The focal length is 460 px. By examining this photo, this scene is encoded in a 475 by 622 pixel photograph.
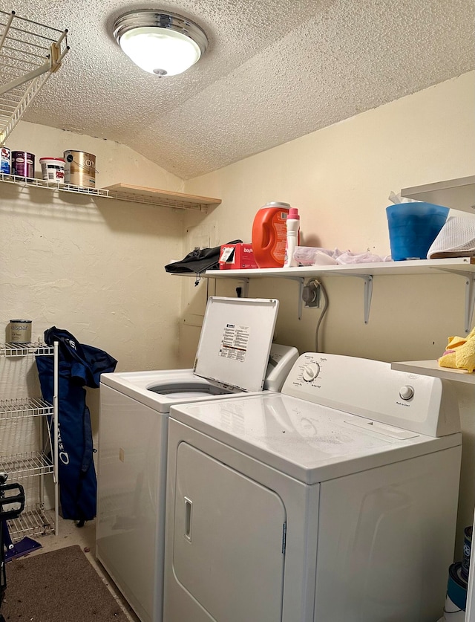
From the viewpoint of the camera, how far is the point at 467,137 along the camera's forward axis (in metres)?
1.53

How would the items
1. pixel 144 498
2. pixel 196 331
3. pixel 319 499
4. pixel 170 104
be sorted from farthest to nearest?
1. pixel 196 331
2. pixel 170 104
3. pixel 144 498
4. pixel 319 499

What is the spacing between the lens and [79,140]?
278cm

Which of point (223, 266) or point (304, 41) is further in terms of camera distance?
point (223, 266)

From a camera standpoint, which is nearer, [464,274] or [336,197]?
[464,274]

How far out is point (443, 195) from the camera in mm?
1058

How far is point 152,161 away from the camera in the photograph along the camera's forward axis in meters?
3.04

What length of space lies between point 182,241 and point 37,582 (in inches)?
84.0

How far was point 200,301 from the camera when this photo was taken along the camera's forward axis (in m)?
3.02

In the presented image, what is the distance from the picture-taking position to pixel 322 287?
2133 mm

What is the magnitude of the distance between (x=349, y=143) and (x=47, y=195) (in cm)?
175

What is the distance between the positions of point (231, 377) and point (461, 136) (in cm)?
135

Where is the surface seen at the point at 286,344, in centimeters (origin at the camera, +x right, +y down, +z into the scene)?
(25, 17, 235)

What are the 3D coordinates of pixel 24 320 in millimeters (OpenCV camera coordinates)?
(-1187, 54, 2543)

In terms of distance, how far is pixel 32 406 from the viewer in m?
2.65

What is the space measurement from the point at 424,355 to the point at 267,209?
0.92 metres

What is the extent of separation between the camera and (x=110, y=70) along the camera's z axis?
2.00 meters

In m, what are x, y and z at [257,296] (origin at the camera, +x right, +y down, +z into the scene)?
(0.12, -0.08, 2.59)

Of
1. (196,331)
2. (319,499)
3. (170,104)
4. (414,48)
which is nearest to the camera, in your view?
(319,499)

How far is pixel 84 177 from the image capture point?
8.58 feet

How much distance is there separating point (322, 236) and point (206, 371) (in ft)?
2.92

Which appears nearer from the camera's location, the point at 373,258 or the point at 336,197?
the point at 373,258

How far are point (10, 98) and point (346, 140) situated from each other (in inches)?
61.0
